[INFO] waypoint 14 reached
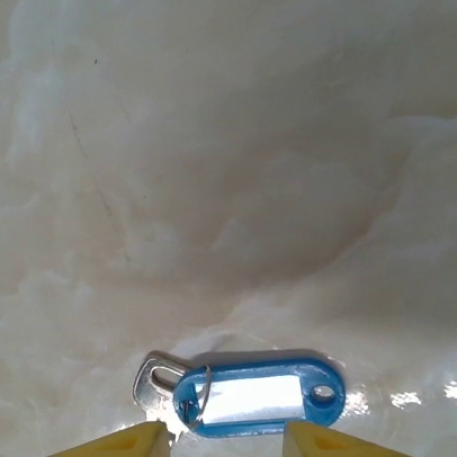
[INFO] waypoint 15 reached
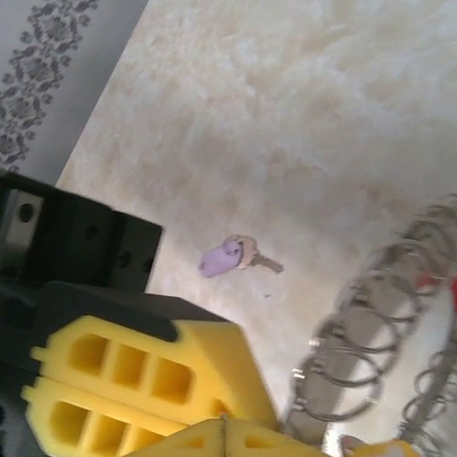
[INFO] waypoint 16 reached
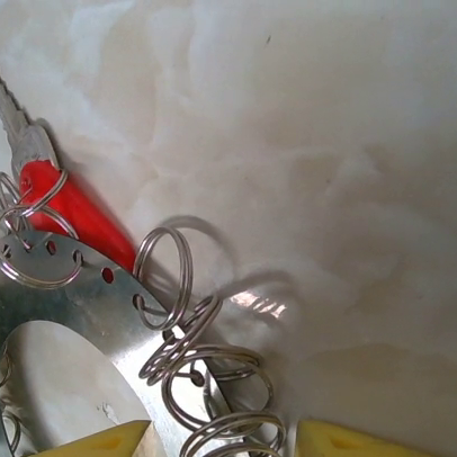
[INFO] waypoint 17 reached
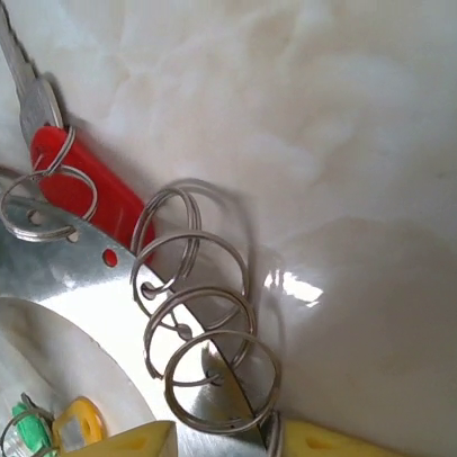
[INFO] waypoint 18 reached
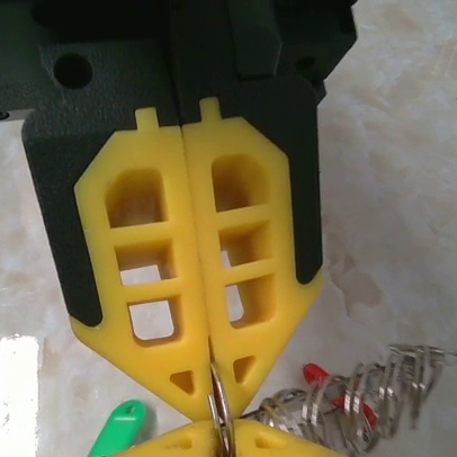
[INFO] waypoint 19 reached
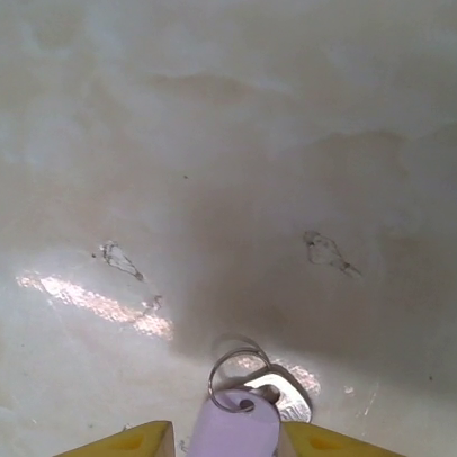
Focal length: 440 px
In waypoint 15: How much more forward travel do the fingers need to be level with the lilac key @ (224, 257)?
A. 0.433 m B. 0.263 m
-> B
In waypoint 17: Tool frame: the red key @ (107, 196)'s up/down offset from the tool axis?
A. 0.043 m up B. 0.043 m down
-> A
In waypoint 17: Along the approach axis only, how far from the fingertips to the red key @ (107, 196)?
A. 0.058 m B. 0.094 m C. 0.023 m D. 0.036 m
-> D
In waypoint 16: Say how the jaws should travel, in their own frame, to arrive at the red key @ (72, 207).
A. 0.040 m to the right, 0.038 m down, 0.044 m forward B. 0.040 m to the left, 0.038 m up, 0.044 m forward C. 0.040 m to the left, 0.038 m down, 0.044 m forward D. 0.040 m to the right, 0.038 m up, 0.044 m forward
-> B
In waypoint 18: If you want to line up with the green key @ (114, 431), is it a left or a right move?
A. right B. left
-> B
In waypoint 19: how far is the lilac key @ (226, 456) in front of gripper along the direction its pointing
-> 0.023 m
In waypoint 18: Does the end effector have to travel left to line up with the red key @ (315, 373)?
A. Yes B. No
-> B
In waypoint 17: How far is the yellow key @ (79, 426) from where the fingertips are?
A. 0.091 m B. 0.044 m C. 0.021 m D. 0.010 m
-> A
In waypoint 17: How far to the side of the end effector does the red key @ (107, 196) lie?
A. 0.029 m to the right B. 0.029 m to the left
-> B
